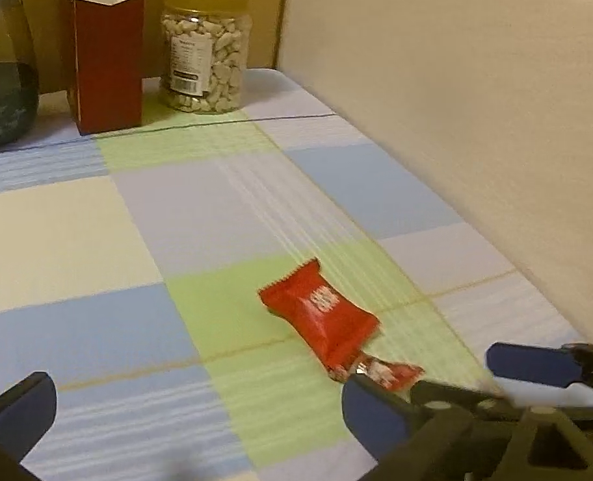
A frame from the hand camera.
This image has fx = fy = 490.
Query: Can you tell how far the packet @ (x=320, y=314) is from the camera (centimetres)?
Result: 29.4
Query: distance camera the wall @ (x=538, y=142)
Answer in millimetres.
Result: 372
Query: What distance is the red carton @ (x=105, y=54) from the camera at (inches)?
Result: 16.2
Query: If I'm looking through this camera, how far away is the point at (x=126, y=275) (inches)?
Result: 12.5
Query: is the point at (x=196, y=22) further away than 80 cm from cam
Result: no
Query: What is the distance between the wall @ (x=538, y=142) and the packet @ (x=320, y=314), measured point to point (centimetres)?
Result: 24.4
